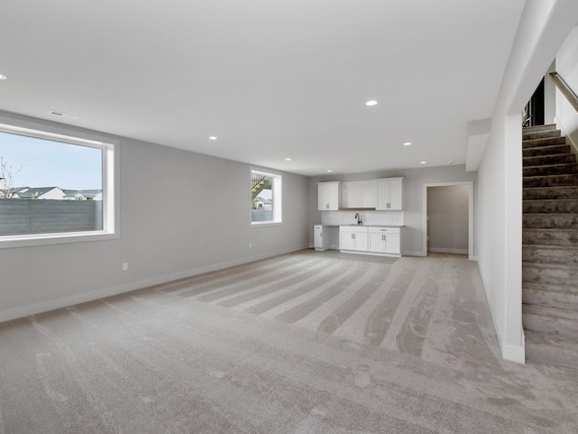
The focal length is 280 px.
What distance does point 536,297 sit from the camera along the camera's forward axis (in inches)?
108

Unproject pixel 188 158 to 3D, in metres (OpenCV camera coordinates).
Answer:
(-1.90, -1.11, 5.25)

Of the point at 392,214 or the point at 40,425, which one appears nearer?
the point at 40,425

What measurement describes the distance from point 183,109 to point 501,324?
3.80 m

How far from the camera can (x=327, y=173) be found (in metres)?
8.64

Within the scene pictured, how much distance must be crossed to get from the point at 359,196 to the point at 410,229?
168cm

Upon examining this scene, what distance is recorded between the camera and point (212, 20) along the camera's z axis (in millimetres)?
1708

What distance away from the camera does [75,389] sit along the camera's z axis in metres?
1.91

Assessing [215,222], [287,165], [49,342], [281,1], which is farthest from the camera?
[287,165]

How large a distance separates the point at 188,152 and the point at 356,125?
3140 millimetres

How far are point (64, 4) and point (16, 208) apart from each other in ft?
9.66

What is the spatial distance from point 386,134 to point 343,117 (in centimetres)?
114

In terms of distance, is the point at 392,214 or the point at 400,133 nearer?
the point at 400,133

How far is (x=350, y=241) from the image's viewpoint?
27.0 ft

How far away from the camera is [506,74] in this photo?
93.7 inches

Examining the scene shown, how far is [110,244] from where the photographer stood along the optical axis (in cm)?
406

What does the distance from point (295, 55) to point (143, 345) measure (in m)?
2.81

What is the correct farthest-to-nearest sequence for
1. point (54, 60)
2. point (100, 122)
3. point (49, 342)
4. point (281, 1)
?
1. point (100, 122)
2. point (49, 342)
3. point (54, 60)
4. point (281, 1)

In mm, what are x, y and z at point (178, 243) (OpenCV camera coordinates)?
(-2016, 479, 5043)

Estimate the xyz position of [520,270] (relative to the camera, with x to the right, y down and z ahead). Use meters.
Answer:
(1.86, 0.43, 2.35)

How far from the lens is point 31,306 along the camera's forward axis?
328 cm

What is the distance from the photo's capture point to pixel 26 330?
283 centimetres

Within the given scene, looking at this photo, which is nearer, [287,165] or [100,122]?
[100,122]
